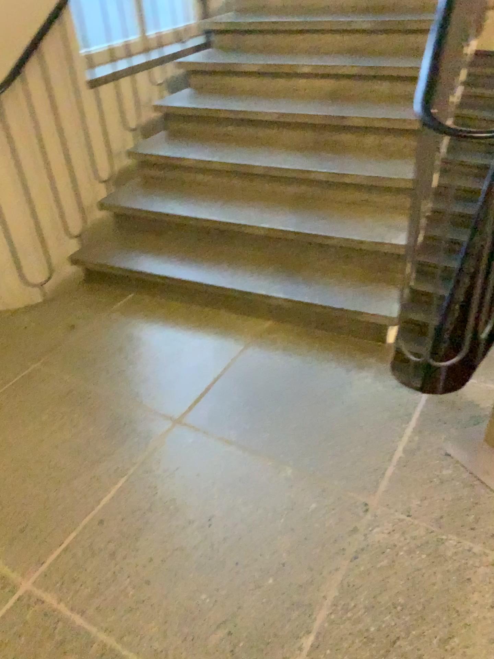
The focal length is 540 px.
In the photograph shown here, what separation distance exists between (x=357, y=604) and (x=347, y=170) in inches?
76.5

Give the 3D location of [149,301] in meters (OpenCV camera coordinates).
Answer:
(-0.46, -0.10, 2.56)

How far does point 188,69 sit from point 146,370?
2.22 meters

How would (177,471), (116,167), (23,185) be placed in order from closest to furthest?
(177,471), (23,185), (116,167)

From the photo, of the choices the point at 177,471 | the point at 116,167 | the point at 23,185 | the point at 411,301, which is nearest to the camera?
the point at 177,471

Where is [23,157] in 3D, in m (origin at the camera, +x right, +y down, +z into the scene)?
(-1.09, -0.81, 2.66)

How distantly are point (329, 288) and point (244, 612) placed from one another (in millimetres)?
1337

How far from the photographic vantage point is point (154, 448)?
1820mm

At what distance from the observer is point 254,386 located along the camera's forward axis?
6.70 feet

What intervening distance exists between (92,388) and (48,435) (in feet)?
0.83

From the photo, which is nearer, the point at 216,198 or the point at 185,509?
the point at 185,509

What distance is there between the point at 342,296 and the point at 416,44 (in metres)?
1.50

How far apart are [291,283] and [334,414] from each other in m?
0.68

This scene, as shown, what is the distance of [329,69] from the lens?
2977 mm

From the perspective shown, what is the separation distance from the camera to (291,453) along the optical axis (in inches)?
69.5

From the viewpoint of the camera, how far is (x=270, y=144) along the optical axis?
2.87m

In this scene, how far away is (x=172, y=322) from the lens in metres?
2.42

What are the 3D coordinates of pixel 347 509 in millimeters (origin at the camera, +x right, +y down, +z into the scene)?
(296, 545, 1581)

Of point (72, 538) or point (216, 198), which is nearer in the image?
point (72, 538)

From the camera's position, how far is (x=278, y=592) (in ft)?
4.57

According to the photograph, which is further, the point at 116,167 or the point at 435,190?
the point at 116,167

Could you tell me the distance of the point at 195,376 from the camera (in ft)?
6.93

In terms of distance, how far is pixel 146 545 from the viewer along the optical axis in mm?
1521
